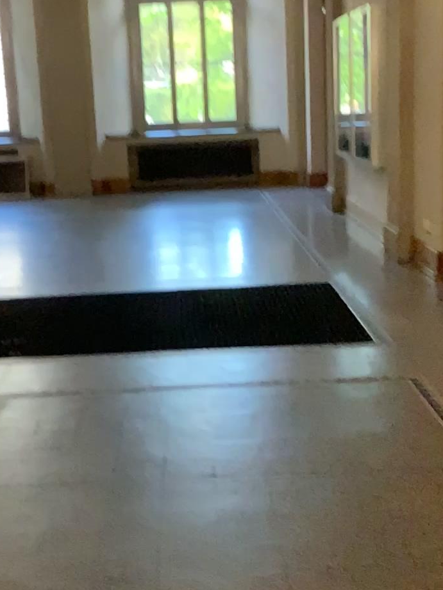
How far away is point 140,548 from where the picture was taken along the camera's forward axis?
3.35 meters

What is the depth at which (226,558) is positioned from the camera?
3257 mm

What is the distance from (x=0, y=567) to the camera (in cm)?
322

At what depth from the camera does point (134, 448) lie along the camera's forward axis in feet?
14.1
